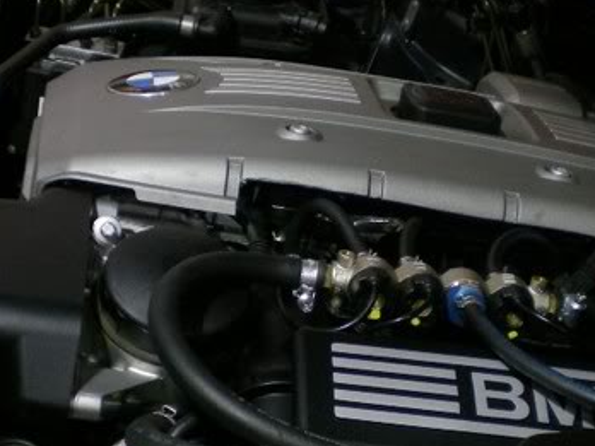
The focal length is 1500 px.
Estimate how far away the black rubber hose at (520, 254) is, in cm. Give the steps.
Endpoints: (487, 251), (556, 251)
Physical size ~ 4.3 cm
Size in the image = 556 - 487 = 69 px
Distance from the camera = focal length * physical size / size in the image = 1500 * 4.3 / 69 = 93.5 cm
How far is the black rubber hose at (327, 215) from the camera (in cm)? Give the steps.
Endpoints: (286, 234), (362, 241)
Physical size ~ 4.8 cm
Size in the image = sqrt((362 - 286)**2 + (241 - 234)**2) = 76 px
Distance from the camera = focal length * physical size / size in the image = 1500 * 4.8 / 76 = 94.7 cm
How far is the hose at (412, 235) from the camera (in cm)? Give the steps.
Endpoints: (412, 216), (407, 258)
Physical size ~ 2.6 cm
Size in the image = sqrt((412 - 407)**2 + (258 - 216)**2) = 42 px
Distance from the camera = focal length * physical size / size in the image = 1500 * 2.6 / 42 = 92.9 cm
